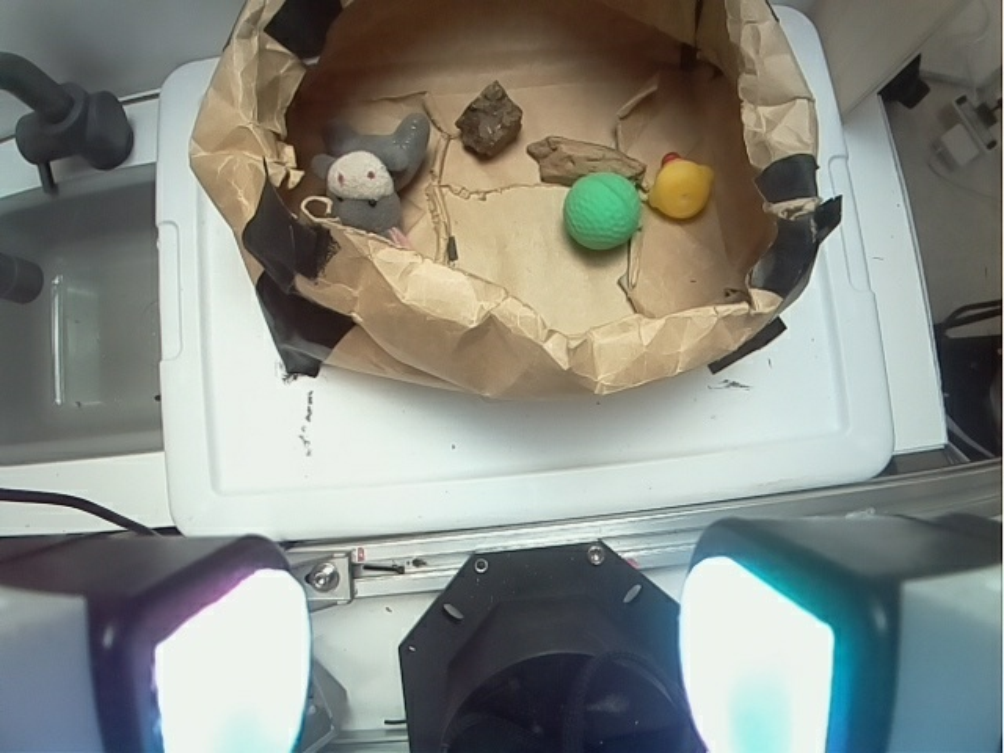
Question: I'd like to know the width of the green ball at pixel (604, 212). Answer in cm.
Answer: 4.0 cm

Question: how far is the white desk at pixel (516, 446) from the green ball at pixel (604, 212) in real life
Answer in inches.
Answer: 5.2 in

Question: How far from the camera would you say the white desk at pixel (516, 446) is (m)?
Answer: 0.285 m

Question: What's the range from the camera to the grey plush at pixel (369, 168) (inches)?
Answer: 10.2 in

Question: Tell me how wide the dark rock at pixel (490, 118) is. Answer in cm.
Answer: 3.7 cm

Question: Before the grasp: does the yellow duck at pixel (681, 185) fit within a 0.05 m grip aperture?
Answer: yes

